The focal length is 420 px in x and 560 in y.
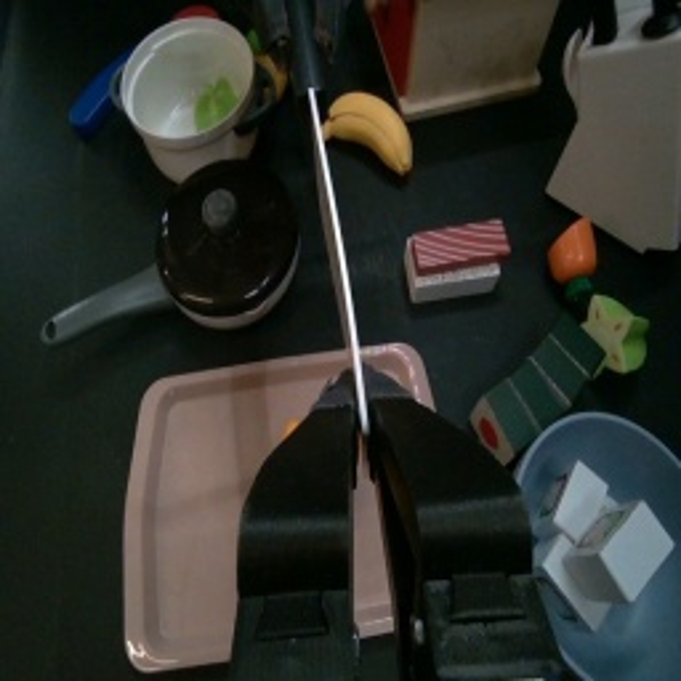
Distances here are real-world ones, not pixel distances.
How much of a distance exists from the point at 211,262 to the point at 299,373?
0.089 m

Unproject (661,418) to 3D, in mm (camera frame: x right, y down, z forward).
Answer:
(231, 44, 300)

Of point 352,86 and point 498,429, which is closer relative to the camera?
point 498,429

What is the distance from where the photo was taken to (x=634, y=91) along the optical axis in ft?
0.921

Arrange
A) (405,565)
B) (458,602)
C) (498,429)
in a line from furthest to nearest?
1. (498,429)
2. (405,565)
3. (458,602)

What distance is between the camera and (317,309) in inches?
13.20

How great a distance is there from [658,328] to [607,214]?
0.259 feet

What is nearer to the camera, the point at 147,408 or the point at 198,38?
the point at 147,408

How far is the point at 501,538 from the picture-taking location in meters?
0.071

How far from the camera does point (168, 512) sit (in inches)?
10.96

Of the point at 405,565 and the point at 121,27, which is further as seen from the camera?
the point at 121,27

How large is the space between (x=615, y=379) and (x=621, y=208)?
0.345 feet

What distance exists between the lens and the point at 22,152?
0.400m

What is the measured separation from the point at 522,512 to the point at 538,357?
0.784ft

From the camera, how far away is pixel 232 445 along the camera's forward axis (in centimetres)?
29.5

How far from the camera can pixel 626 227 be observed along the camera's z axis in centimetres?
33.9

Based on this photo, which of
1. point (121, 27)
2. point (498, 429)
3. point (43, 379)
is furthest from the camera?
point (121, 27)

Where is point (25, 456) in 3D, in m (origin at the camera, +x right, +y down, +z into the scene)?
(-0.225, 0.062, 0.293)

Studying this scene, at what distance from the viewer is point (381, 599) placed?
260 mm

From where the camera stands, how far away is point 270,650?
65mm

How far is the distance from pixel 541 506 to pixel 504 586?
236mm

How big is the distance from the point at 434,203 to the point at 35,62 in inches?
17.45

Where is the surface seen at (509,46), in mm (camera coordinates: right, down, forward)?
(151, -199, 376)
